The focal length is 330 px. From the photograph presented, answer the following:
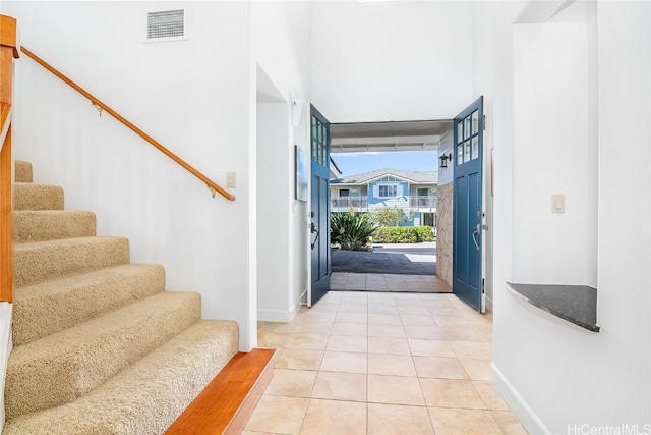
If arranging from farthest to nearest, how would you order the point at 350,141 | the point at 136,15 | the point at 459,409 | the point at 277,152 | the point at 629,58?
the point at 350,141, the point at 277,152, the point at 136,15, the point at 459,409, the point at 629,58

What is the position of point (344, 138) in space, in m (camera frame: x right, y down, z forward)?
(0.39, -1.63, 6.69)

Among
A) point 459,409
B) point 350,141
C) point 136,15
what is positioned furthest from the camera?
point 350,141

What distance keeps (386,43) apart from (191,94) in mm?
3137

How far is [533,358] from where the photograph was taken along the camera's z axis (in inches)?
65.4

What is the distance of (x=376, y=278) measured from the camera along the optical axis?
5551mm

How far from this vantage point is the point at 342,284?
16.6 ft

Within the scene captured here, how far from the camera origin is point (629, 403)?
1.06 metres

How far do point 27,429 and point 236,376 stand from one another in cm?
98

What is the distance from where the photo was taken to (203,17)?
2.27 m

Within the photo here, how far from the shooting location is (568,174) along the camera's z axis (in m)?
1.82

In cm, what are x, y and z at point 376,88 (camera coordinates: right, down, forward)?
(71, -178, 447)

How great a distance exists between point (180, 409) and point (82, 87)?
7.58 ft

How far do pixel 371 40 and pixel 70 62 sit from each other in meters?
3.48

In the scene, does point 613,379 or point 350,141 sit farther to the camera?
point 350,141

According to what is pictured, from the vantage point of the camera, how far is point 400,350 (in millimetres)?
2639

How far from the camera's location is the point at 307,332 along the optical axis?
3029 millimetres

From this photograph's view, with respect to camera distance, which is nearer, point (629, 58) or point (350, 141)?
point (629, 58)

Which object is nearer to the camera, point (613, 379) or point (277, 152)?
point (613, 379)

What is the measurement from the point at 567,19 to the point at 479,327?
8.53 ft

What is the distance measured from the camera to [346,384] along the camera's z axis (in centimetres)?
211

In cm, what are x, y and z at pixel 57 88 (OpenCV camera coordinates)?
(-195, -94, 236)

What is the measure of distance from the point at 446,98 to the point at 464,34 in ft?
2.77
